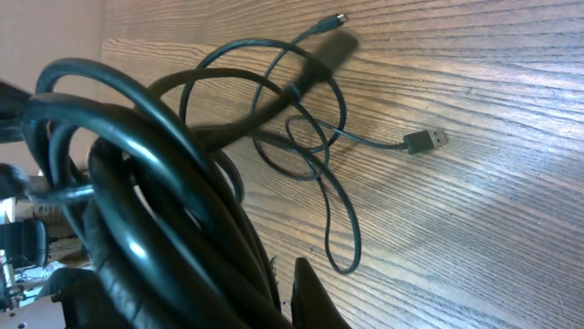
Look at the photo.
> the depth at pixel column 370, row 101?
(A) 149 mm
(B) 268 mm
B
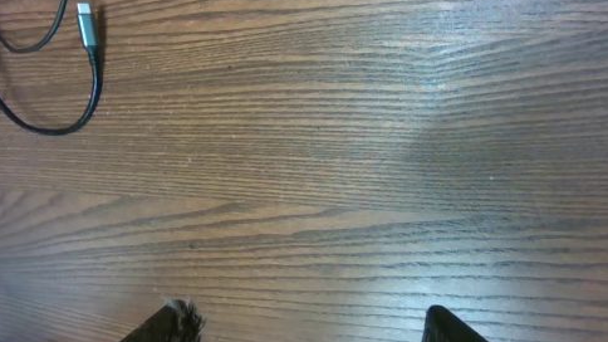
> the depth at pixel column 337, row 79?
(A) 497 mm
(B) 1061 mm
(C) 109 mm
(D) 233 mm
D
